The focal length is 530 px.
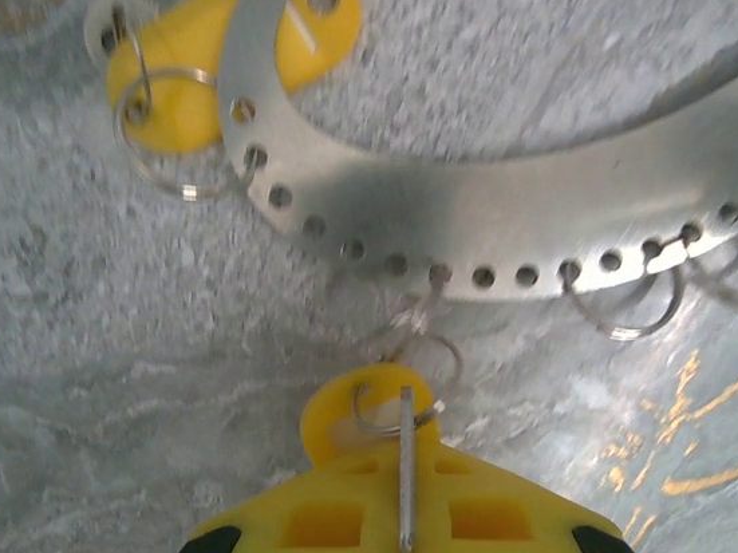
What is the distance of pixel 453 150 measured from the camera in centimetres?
9.9

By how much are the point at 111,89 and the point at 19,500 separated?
0.277ft

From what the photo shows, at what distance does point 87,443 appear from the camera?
0.108m

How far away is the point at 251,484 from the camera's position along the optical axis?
0.108 m

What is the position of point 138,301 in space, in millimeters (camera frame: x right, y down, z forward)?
(-45, 5, 104)

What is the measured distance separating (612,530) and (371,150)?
7.2 cm

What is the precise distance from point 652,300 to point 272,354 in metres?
0.076

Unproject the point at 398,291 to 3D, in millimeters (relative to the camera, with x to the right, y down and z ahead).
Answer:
(6, 3, 103)

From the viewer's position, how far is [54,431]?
0.354 ft

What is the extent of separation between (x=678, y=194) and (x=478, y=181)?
0.039 metres

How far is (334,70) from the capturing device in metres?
0.098

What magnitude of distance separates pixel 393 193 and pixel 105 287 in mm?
59

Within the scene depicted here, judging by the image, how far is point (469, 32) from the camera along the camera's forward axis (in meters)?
0.096

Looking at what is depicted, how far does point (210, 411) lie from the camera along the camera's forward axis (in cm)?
10.7

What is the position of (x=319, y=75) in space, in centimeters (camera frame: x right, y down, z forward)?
(-0.9, -3.7, 9.7)

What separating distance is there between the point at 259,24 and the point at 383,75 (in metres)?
0.024

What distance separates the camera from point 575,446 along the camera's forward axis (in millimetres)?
105

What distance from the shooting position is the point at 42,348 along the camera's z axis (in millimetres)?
106
